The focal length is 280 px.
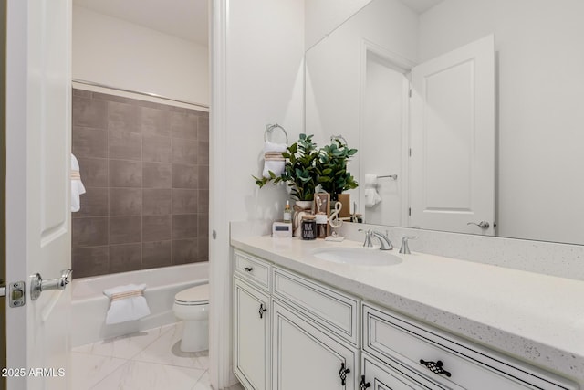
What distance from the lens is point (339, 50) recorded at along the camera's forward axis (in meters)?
1.71

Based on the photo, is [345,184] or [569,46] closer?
[569,46]

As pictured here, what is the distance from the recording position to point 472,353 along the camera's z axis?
0.55 metres

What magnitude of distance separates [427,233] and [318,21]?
5.01 feet

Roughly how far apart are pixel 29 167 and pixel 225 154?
3.30 ft

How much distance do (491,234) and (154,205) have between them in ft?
9.03

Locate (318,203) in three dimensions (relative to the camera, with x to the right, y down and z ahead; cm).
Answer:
(15, 5, 163)

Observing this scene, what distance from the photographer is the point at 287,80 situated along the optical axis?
6.14ft

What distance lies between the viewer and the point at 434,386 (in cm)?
61

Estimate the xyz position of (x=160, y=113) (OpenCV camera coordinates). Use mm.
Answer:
(-1335, -822, 2812)

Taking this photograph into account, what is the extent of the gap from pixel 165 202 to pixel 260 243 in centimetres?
183

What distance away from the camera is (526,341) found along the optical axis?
1.54ft

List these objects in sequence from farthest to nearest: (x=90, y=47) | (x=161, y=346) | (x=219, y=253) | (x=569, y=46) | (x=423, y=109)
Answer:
1. (x=90, y=47)
2. (x=161, y=346)
3. (x=219, y=253)
4. (x=423, y=109)
5. (x=569, y=46)

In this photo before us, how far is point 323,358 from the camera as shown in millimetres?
930

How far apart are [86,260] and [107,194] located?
1.99ft

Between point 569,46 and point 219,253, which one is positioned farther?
point 219,253

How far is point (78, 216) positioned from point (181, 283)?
1.06m

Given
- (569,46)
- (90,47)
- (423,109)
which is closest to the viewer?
(569,46)

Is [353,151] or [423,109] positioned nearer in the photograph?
[423,109]

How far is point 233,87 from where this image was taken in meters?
1.62

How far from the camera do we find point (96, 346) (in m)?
2.00

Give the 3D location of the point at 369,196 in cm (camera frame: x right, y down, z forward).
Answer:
(42, 1, 152)

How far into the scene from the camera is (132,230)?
2666 millimetres
